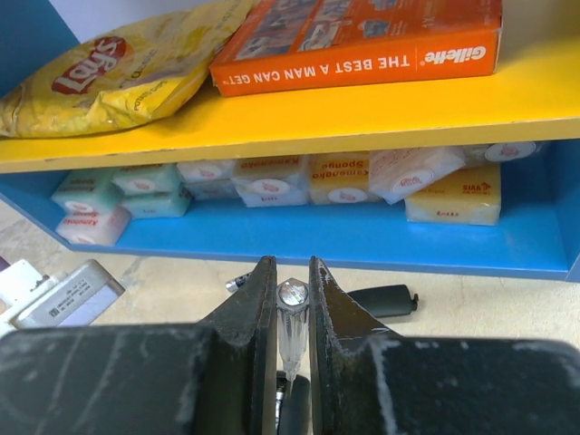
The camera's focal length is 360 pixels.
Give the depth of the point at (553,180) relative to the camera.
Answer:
approximately 10.7 inches
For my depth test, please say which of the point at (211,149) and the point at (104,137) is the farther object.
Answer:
the point at (104,137)
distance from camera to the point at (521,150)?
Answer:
approximately 10.3 inches
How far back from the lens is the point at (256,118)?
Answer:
approximately 8.9 inches
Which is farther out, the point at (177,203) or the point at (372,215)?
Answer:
the point at (177,203)
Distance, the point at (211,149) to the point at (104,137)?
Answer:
approximately 4.2 inches
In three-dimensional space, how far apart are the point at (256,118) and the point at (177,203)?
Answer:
approximately 7.4 inches
